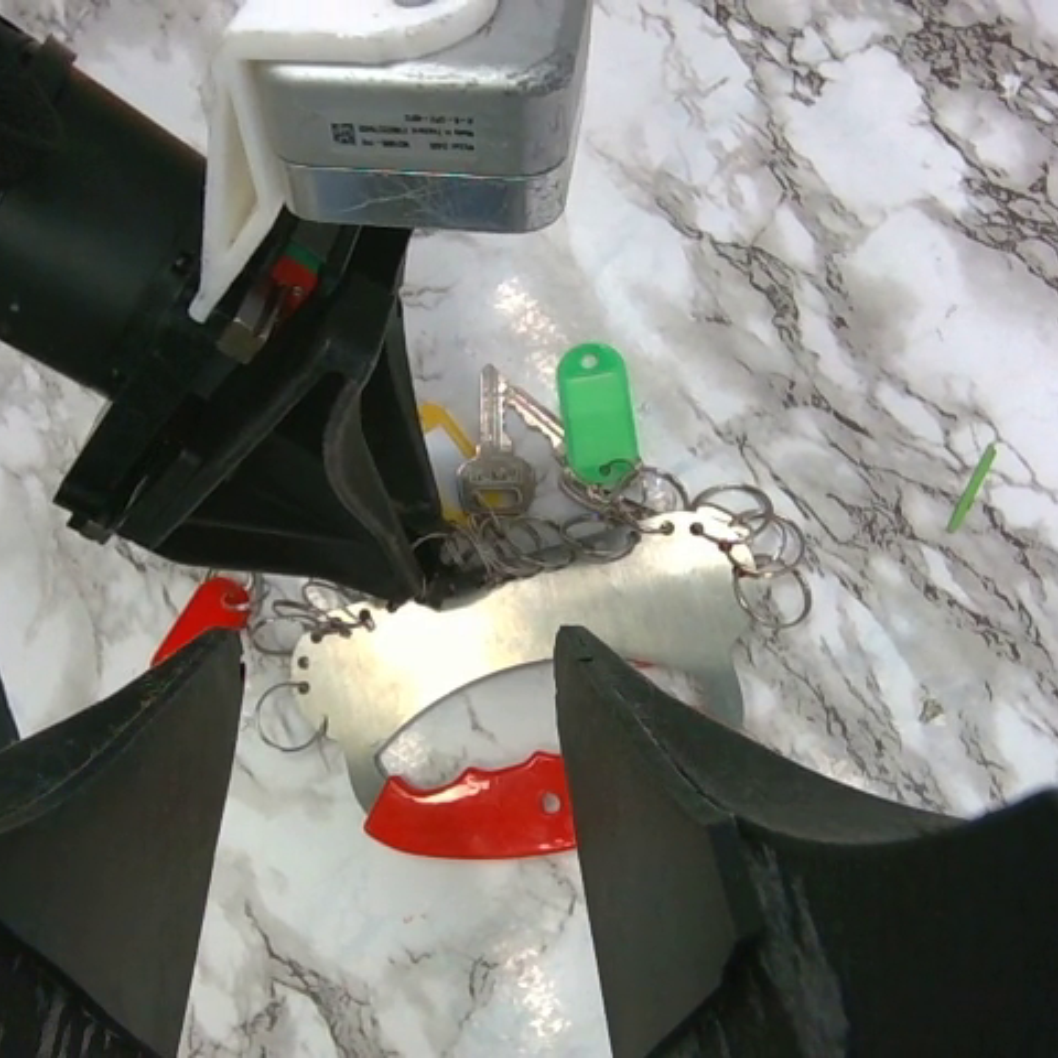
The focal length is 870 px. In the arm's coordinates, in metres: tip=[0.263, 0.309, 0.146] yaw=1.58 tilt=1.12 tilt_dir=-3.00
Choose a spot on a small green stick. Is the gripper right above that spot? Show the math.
Small green stick: pixel (988, 457)
Spot straight below the gripper: (518, 689)
Offset right in the image ~ 0.140 m
Offset up in the image ~ 0.063 m
Image right, in the arm's axes = (cos(yaw), sin(yaw)) = (cos(1.58), sin(1.58)) = (-0.009, 1.000)
Image up, in the arm's axes = (-sin(yaw), cos(yaw)) = (-1.000, -0.009)
Move = offset right * image right + offset up * image up = 0.140 * (-0.009, 1.000) + 0.063 * (-1.000, -0.009) = (-0.064, 0.139) m
Target = tip + move = (0.263, 0.309) + (-0.064, 0.139) = (0.199, 0.448) m
Length of the move = sqrt((-0.064)**2 + 0.139**2) = 0.153 m
Lined up (within 0.02 m)? 0.153 >= 0.02, so no
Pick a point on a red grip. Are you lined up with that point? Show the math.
Red grip: pixel (508, 814)
Spot straight below the gripper: (518, 689)
Offset right in the image ~ -0.004 m
Offset up in the image ~ -0.037 m
Image right, in the arm's axes = (cos(yaw), sin(yaw)) = (cos(1.58), sin(1.58)) = (-0.009, 1.000)
Image up, in the arm's axes = (-sin(yaw), cos(yaw)) = (-1.000, -0.009)
Move = offset right * image right + offset up * image up = -0.004 * (-0.009, 1.000) + (-0.037) * (-1.000, -0.009) = (0.037, -0.004) m
Target = tip + move = (0.263, 0.309) + (0.037, -0.004) = (0.300, 0.305) m
Length of the move = sqrt(0.037**2 + (-0.004)**2) = 0.037 m
Lined up (within 0.02 m)? 0.037 >= 0.02, so no
